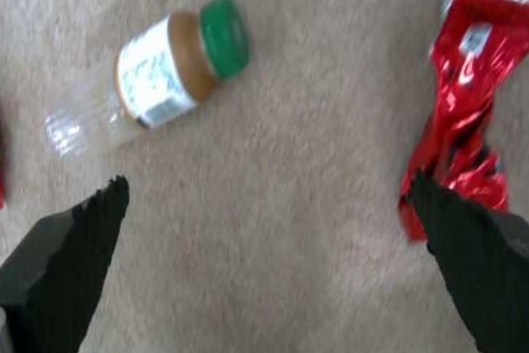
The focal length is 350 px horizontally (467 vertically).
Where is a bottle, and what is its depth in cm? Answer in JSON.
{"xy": [165, 73], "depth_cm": 23.4}
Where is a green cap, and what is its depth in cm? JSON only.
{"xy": [222, 30], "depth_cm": 22.7}
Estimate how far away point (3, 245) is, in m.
0.387
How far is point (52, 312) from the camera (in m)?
0.081
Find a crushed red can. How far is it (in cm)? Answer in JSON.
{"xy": [500, 6], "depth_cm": 17.1}
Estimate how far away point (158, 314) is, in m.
0.323
